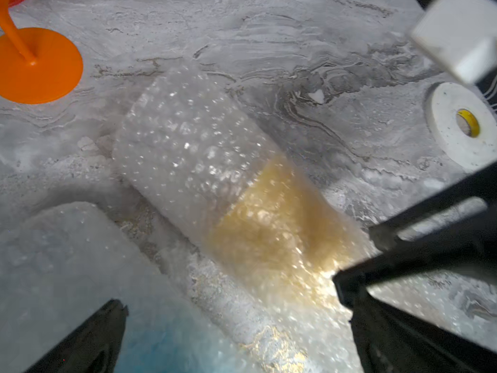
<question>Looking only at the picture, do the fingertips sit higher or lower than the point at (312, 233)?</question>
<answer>lower</answer>
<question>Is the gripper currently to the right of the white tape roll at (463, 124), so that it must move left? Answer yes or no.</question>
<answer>no</answer>
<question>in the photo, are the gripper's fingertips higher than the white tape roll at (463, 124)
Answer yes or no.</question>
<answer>no</answer>
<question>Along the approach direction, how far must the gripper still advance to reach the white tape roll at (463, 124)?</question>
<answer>288 millimeters</answer>
